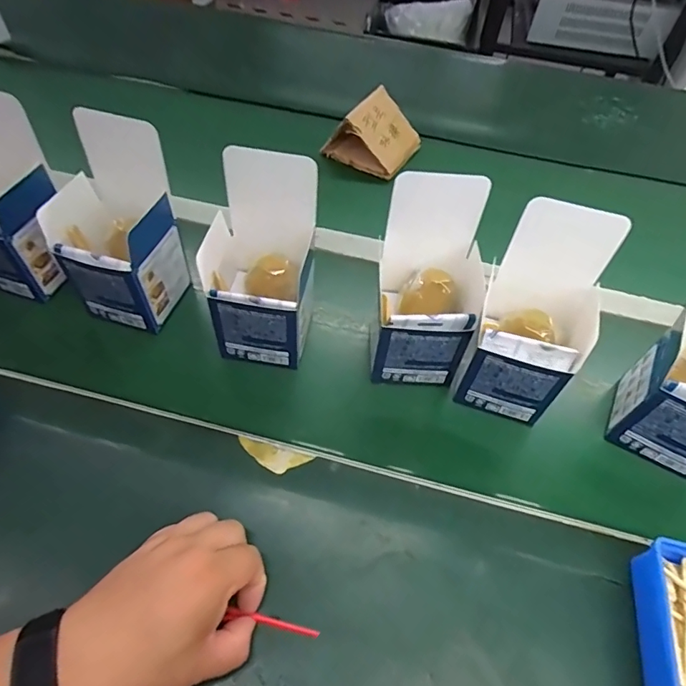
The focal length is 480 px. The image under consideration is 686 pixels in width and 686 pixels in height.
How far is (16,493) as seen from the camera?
46.1cm

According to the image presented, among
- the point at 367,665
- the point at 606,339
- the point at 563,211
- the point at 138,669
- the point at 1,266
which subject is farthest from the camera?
the point at 606,339

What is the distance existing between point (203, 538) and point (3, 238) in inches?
13.38

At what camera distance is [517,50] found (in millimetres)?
2007

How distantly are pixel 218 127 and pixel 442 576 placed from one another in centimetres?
88.0

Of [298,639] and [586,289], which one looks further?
[586,289]

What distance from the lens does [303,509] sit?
15.90 inches

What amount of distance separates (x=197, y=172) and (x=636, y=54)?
172.6 centimetres

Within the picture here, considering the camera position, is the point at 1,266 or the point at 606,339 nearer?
the point at 1,266

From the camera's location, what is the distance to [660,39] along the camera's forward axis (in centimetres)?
171.1

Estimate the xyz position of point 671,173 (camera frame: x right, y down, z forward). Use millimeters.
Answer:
(521, -269, 754)

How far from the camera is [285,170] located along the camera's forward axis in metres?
0.40

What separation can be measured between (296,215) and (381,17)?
245.2 cm

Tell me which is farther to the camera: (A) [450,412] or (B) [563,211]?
(A) [450,412]

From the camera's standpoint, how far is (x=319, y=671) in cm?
33.8

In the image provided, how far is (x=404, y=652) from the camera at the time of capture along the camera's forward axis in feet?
1.13

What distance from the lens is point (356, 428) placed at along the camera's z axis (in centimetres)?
51.5

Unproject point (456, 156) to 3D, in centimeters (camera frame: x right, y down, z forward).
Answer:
(17.5, -28.8, 73.4)

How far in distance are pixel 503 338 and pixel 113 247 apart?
1.256ft

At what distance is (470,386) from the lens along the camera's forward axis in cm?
44.7

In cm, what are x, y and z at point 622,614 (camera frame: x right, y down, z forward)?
(21.4, 20.8, 36.4)

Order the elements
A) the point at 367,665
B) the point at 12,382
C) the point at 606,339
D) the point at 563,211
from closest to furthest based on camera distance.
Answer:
the point at 367,665 → the point at 563,211 → the point at 12,382 → the point at 606,339

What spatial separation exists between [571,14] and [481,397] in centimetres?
192.4
